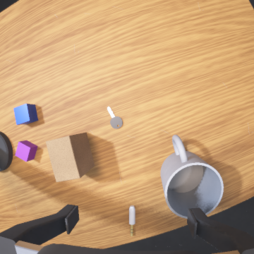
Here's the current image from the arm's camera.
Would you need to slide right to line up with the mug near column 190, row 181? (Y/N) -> Y.
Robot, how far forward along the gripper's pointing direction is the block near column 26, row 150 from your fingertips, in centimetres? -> Looks like 19.5 cm.
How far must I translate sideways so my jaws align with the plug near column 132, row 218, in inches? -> 0.6 in left or so.
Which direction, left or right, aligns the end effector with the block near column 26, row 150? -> Going by the photo, left.
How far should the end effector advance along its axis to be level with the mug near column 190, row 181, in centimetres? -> 21.8 cm or so.
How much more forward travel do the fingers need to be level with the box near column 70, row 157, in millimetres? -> It's 136 mm.
